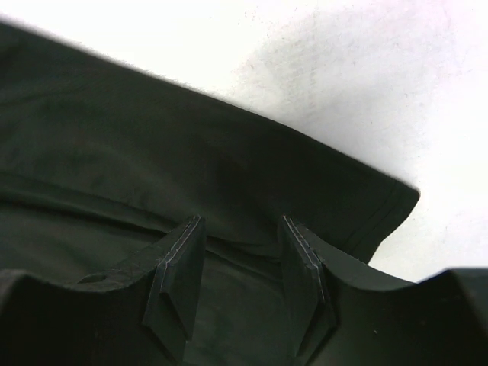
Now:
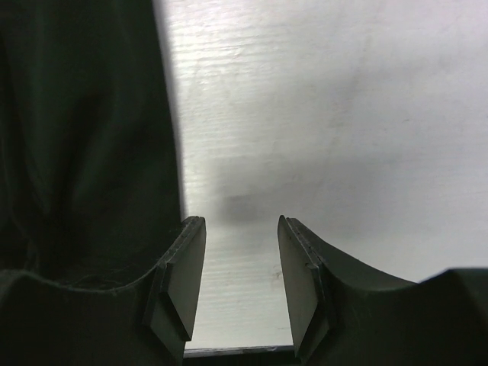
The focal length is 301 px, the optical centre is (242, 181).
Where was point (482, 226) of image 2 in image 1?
hidden
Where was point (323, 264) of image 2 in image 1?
on the gripper
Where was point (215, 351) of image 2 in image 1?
out of view
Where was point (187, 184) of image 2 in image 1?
hidden
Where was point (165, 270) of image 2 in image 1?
on the gripper
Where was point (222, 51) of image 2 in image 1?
hidden
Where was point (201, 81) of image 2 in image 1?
hidden
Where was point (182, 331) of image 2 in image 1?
on the gripper
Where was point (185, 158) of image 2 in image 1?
hidden
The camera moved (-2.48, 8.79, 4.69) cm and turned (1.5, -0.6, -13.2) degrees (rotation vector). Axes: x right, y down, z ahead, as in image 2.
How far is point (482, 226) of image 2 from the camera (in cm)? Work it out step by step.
In image 1: hidden, so can't triangulate
Depth by eye ~ 17.1 cm
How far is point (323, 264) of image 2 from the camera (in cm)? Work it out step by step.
In image 1: it moves with the camera, so can't triangulate
Depth by eye ~ 8.3 cm
